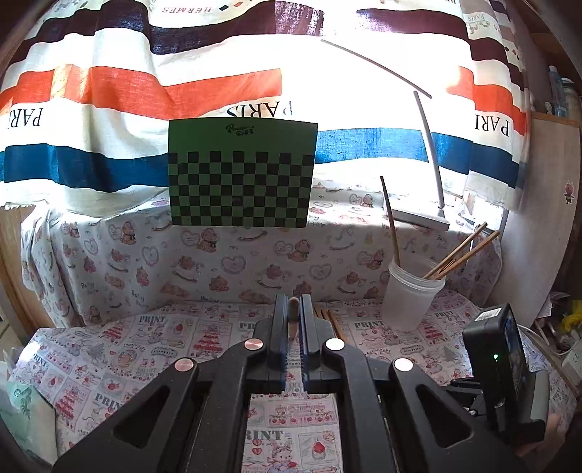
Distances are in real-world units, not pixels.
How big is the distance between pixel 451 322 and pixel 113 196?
63.0 cm

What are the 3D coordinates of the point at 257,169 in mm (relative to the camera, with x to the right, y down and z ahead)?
(-37, -84, 243)

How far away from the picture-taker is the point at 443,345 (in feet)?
0.892

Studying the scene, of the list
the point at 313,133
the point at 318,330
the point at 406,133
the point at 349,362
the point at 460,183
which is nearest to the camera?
the point at 349,362

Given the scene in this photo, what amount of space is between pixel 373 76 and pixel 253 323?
1.573 feet

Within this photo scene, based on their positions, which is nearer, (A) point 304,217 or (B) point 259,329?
(B) point 259,329

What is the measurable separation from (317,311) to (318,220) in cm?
14.8

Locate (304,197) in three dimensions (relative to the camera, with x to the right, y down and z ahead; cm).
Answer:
(1.8, -5.6, 26.7)

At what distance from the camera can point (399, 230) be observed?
1.101 ft

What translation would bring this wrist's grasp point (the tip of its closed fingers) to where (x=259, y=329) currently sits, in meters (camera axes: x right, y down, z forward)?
(-0.013, 0.003, -0.038)

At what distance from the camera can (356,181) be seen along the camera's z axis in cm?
41.0

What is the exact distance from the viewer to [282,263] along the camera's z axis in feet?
1.082

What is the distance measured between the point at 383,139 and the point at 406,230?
18.7 centimetres

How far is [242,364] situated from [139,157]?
324 millimetres

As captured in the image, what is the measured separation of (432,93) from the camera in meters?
0.273

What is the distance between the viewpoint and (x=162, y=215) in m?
0.278

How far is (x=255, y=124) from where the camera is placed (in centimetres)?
21.8

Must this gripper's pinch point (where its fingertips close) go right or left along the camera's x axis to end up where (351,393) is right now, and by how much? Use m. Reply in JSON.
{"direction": "right", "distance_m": 0.019}

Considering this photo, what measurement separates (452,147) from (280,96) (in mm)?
326

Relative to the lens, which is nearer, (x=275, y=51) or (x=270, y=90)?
(x=275, y=51)

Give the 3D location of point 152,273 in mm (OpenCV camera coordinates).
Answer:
(-210, 47, 296)

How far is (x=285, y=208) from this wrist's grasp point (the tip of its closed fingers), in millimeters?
160

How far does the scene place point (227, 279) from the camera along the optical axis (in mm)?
325

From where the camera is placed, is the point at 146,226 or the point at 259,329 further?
the point at 146,226

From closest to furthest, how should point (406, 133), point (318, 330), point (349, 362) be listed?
point (349, 362) → point (318, 330) → point (406, 133)

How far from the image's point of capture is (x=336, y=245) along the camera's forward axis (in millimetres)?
330

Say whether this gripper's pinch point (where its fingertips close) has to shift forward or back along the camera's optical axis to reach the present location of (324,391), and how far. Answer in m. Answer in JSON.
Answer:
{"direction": "back", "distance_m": 0.063}
